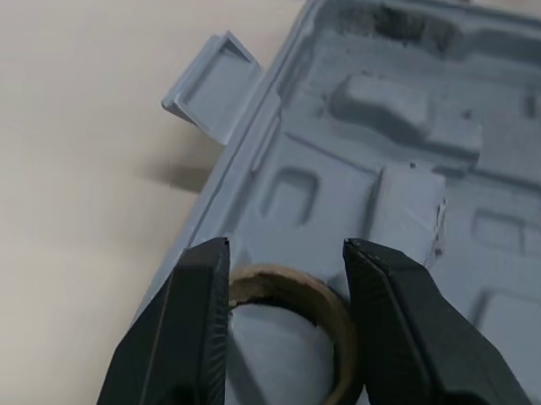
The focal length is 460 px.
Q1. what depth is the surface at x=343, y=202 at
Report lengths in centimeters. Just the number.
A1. 12.7

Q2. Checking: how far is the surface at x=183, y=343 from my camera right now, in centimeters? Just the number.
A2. 6.3

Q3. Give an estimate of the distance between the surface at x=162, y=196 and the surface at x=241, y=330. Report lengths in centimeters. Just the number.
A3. 5.1

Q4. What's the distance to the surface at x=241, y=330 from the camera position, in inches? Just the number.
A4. 3.8

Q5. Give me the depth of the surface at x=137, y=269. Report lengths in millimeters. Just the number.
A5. 113

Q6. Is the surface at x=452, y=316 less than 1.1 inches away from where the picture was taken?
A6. no

